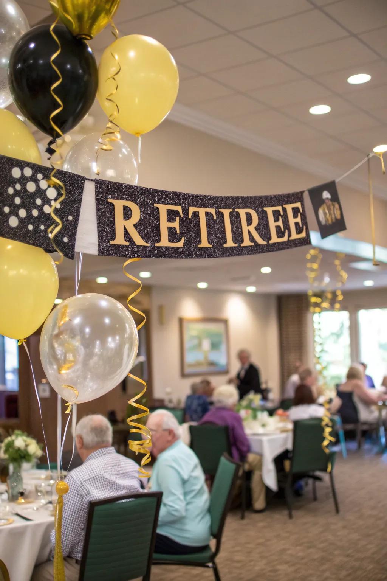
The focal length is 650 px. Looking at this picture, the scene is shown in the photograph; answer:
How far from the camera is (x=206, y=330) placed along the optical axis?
13055 millimetres

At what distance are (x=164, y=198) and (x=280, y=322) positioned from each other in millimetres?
13758

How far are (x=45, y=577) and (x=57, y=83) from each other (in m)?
2.54

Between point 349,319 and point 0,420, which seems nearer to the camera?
point 0,420

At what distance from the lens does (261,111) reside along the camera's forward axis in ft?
16.0

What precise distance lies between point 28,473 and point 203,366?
8306 mm

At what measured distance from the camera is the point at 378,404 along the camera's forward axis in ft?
33.4

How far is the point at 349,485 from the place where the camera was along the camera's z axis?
7.60 metres

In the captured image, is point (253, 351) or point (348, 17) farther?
point (253, 351)

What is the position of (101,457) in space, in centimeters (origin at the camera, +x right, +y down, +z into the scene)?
(-47, 86, 333)

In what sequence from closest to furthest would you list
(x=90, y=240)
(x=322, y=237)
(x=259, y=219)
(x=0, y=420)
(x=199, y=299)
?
(x=90, y=240), (x=259, y=219), (x=322, y=237), (x=0, y=420), (x=199, y=299)

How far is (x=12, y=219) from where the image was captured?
1.67 meters

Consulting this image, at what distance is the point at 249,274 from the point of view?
36.1ft

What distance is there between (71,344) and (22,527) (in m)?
1.85

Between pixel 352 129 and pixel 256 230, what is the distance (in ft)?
11.7

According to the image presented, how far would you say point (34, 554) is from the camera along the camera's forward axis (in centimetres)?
324

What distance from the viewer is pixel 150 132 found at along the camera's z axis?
4.92 metres

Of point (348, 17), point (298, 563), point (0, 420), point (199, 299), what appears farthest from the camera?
point (199, 299)

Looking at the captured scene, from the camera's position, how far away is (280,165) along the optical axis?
6.16m

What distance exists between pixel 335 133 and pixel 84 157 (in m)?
3.78

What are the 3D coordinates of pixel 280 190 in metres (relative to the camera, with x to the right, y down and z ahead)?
(0.82, -0.94, 6.12)

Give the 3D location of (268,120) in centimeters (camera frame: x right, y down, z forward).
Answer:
(59, -133, 509)

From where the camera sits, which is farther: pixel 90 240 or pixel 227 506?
pixel 227 506
